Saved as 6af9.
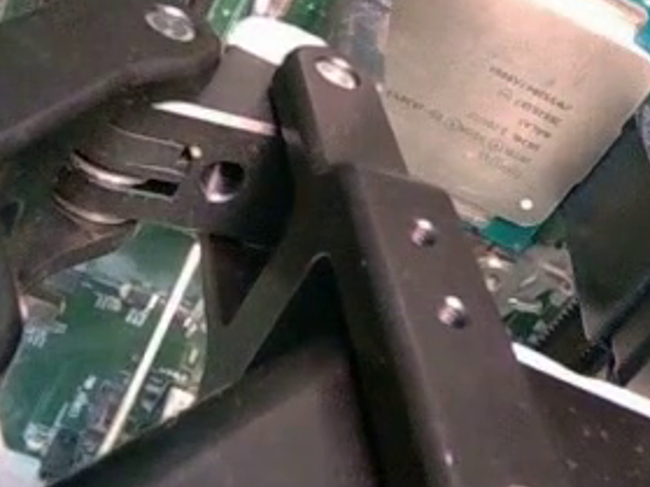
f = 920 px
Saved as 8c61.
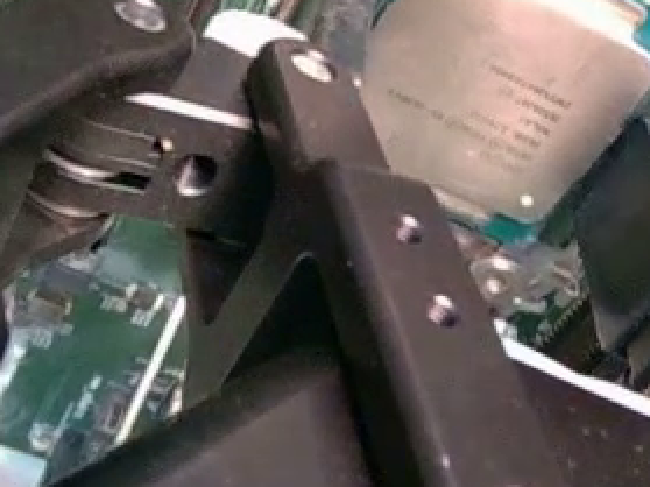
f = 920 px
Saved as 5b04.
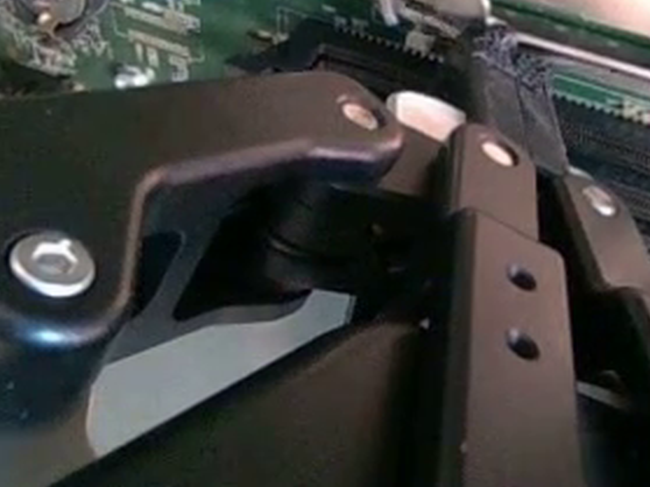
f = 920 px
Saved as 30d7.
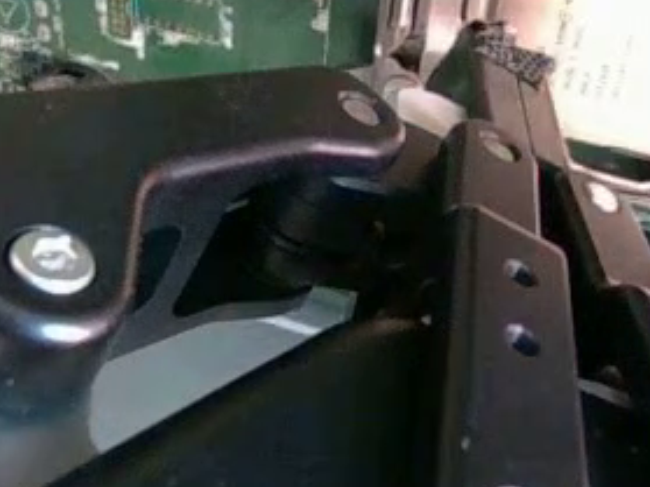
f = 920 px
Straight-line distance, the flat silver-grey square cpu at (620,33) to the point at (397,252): 7 centimetres.
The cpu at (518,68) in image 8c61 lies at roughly 14 centimetres from the camera.
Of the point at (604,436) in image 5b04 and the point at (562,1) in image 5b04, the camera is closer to the point at (604,436) in image 5b04.
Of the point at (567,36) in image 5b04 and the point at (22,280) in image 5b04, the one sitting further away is the point at (567,36) in image 5b04.
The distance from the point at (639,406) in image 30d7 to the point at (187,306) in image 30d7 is 5 centimetres.
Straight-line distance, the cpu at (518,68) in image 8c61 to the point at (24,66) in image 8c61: 8 centimetres.
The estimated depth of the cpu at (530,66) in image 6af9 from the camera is 14 centimetres.
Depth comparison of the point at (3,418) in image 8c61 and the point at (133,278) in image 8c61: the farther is the point at (3,418) in image 8c61.
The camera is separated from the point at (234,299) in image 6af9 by 11 centimetres.
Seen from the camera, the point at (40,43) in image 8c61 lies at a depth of 9 centimetres.
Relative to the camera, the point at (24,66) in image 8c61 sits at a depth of 9 centimetres.
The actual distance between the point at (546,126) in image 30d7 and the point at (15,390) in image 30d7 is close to 9 centimetres.
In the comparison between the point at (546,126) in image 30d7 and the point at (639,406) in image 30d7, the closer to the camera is the point at (639,406) in image 30d7.
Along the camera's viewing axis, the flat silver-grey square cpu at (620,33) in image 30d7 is 15 centimetres out.
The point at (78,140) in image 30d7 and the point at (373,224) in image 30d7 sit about 4 centimetres from each other.
